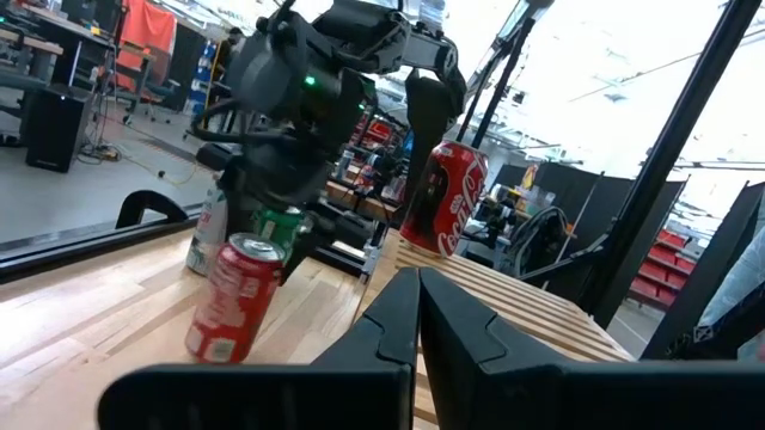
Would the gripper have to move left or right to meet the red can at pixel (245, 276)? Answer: left
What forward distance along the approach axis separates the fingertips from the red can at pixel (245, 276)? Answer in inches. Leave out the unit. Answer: 9.5
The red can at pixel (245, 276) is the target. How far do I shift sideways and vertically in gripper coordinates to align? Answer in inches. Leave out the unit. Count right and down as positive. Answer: [-5.8, 5.0]
